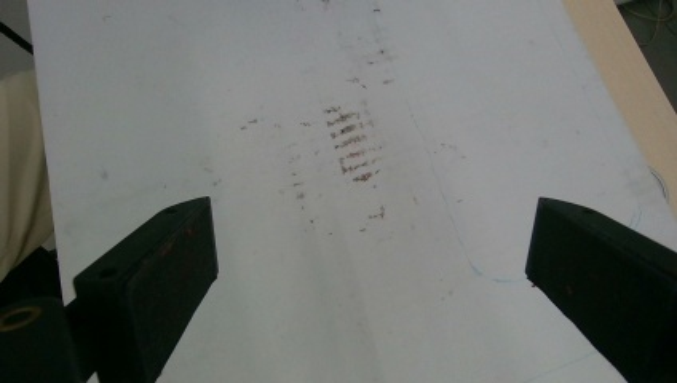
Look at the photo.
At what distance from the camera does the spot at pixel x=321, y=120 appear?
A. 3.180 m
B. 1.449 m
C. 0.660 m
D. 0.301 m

D

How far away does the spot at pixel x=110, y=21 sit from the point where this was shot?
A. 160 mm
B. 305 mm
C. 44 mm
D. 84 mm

B

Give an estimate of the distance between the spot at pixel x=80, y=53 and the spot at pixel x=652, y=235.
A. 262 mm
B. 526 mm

B

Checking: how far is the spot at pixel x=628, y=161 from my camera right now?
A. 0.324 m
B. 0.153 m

A

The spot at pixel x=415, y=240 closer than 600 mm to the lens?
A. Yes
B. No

A

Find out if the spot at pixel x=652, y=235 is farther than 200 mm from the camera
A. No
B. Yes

B

